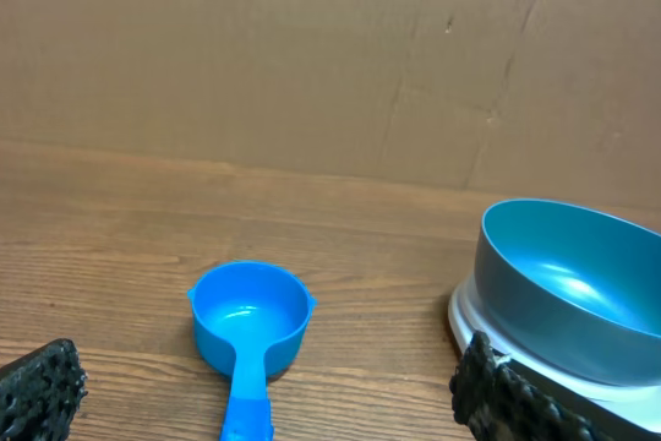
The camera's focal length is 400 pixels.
Along the hand's own axes, what displacement gets it to the white scale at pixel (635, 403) in mm? Number only. Count right and up and forward as positive.
Answer:
[242, -155, 114]
Measured only along the gripper's pointing direction, how far away from the fingertips is the small blue scoop in mm? Number only.
Answer:
198
To get my fingers lined up with the small blue scoop, which way and how far do I move sideways in mm? Number only. Use signs: + is right.
Answer:
-20
